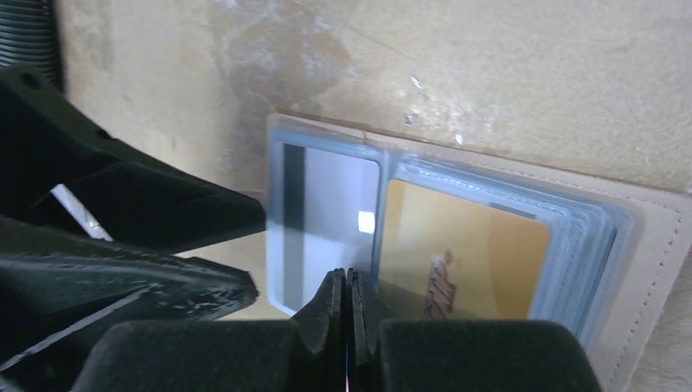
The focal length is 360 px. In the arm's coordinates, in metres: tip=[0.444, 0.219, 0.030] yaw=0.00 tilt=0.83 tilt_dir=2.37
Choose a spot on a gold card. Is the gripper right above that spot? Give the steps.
Gold card: at (462, 256)
Going straight down, the gripper lands at: (354, 260)
Offset right in the image ≈ 0.049 m
Offset up in the image ≈ 0.019 m
Image right, in the arm's axes = (cos(yaw), sin(yaw)) = (cos(0.00), sin(0.00)) = (1.000, 0.000)
Image up, in the arm's axes = (-sin(yaw), cos(yaw)) = (0.000, 1.000)
Move = offset right · image right + offset up · image up = 0.049 · (1.000, 0.000) + 0.019 · (0.000, 1.000) = (0.049, 0.019) m
Target = tip + move = (0.444, 0.219) + (0.049, 0.019) = (0.493, 0.238) m
Distance to move = √(0.049² + 0.019²) = 0.053 m
Lined up (within 0.02 m)? 0.053 ≥ 0.02, so no
